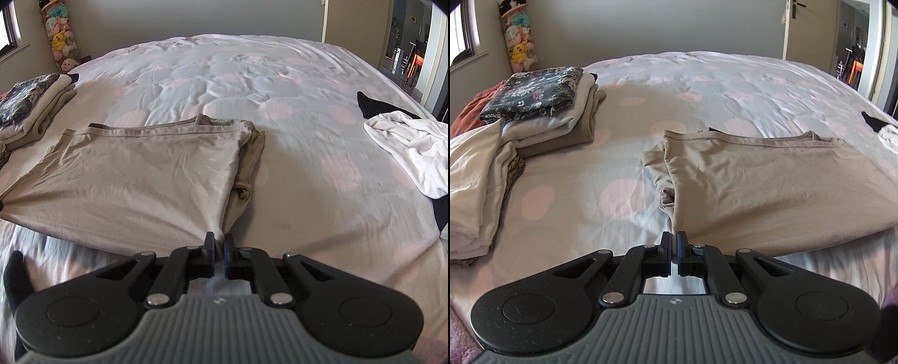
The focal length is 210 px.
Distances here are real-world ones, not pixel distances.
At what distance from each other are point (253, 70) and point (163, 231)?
0.52m

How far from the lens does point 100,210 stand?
0.21m

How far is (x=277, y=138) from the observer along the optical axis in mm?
330

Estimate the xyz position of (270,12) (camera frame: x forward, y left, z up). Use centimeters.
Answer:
(126.6, -42.5, 148.6)

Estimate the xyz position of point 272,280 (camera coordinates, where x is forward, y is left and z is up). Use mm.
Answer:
(66, -18, -32)

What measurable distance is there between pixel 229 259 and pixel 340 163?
27.8 centimetres

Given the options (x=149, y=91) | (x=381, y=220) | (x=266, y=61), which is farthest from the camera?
(x=266, y=61)

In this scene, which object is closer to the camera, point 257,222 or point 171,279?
point 171,279

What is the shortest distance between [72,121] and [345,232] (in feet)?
2.06

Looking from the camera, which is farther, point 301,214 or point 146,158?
point 146,158

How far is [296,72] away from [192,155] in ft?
1.51

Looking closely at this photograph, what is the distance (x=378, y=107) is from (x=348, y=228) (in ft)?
1.25

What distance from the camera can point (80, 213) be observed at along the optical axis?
208 millimetres

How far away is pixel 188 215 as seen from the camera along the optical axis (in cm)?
19.9

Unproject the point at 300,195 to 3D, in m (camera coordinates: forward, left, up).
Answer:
(0.257, -0.104, -0.009)

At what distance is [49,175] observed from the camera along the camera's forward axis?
0.25m

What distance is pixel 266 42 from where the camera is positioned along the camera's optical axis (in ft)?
2.56

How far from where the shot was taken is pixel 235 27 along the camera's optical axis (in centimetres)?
141.5

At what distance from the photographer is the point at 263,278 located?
68mm

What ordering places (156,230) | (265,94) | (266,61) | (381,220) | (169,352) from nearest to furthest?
(169,352) < (156,230) < (381,220) < (265,94) < (266,61)

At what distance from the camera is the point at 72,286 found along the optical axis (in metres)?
0.05

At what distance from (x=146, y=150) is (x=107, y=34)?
2090mm

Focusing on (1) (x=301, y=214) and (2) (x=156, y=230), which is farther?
(1) (x=301, y=214)
